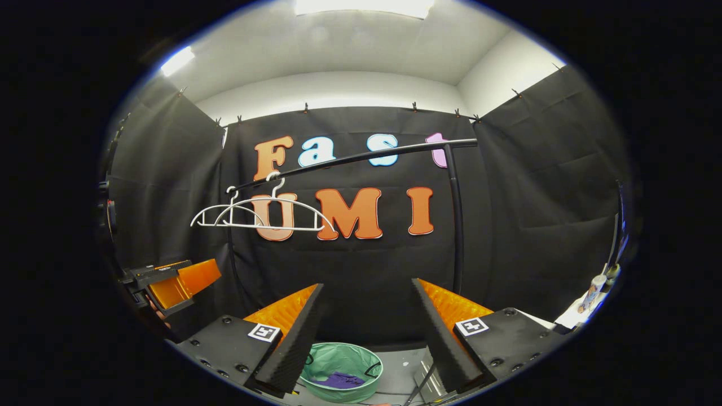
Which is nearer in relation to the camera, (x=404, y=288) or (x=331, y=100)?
(x=404, y=288)

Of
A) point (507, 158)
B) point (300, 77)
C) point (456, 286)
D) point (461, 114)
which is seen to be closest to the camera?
point (456, 286)

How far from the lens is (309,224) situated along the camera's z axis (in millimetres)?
1023

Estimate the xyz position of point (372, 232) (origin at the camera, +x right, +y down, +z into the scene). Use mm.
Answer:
(55, 165, 1050)

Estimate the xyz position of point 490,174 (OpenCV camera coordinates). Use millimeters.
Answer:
(979, -285, 1127)

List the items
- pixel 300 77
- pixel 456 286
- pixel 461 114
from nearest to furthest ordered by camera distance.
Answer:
pixel 456 286 → pixel 461 114 → pixel 300 77

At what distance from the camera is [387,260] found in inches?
41.01

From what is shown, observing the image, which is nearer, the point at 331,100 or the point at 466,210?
the point at 466,210

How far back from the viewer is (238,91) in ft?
5.167

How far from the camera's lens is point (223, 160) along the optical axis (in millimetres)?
1038

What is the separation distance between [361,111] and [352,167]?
0.535m

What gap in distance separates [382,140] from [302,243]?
89.9 centimetres

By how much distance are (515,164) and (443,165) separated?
0.565 meters

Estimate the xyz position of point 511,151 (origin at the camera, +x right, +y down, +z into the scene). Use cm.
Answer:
(107.0, -45.2, 92.4)

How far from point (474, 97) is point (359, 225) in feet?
8.493

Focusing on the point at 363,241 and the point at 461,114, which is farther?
the point at 461,114

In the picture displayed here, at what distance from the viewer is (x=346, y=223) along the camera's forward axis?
104.2 centimetres

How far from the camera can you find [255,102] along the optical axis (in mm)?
1648

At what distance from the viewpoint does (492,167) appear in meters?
1.102

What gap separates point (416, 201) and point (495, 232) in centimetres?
69.1

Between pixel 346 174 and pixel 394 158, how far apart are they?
0.328 m

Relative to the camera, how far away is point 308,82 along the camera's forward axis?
68.94 inches

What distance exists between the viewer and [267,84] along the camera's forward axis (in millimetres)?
1652
